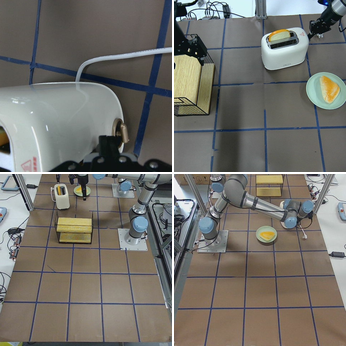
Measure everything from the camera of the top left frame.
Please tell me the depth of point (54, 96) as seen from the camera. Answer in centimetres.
16.5
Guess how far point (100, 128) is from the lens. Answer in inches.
7.3
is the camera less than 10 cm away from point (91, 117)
Nope
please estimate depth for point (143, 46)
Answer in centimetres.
23.5
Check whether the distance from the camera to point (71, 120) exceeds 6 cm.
Yep
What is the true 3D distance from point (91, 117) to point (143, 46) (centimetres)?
13.3
